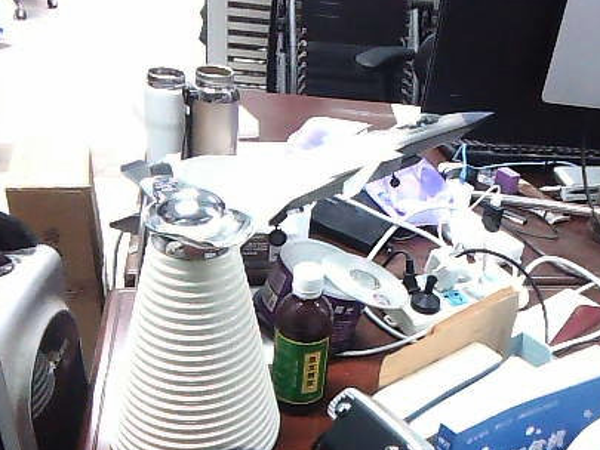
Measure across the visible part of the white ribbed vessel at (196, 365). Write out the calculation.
Real size ~ 13.3 cm
Opposite edges: (126, 356), (269, 376)
Apparent size = sqrt((269 - 126)**2 + (376 - 356)**2) = 144 px
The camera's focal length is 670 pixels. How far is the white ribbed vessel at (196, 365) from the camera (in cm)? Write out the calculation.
Depth = focal length * real size / apparent size = 670 * 13.3 / 144 = 61.9 cm
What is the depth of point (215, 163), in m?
0.764
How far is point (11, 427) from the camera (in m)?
0.587
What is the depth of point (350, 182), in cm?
73.8
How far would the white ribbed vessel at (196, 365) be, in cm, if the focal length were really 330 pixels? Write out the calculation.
Depth = focal length * real size / apparent size = 330 * 13.3 / 144 = 30.5 cm
